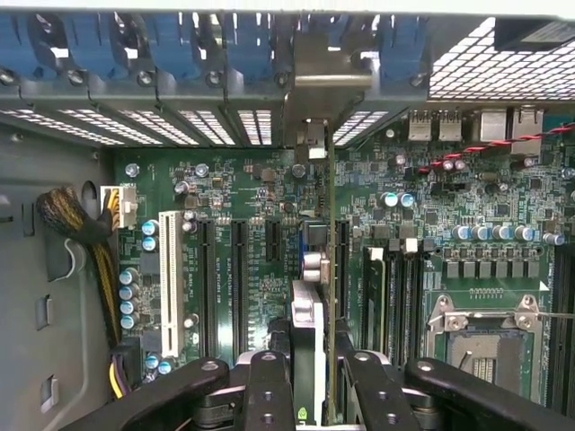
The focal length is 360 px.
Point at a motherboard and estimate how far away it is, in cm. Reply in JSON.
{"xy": [446, 246], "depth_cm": 22.1}
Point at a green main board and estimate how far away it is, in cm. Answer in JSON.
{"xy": [228, 195], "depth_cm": 21.5}
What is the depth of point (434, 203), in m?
0.219
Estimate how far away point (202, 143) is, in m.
0.197
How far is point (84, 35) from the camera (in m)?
0.089
